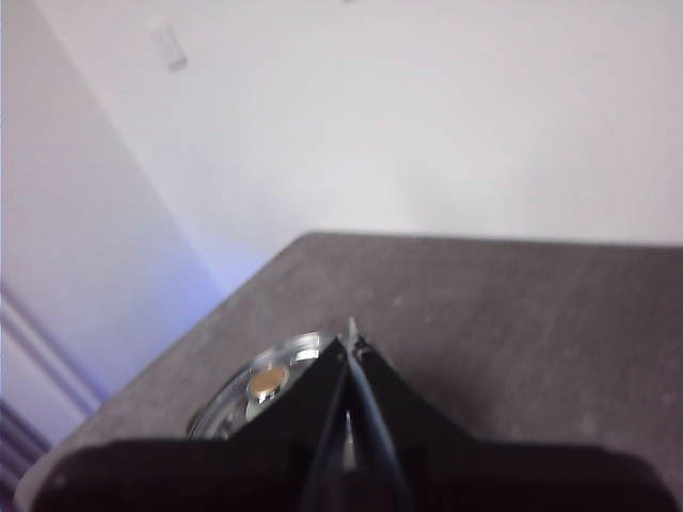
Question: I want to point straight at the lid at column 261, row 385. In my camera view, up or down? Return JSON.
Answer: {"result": "down"}

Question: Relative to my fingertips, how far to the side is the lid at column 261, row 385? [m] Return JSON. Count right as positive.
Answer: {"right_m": -0.088}

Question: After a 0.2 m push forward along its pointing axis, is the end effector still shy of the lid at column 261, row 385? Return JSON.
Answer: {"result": true}

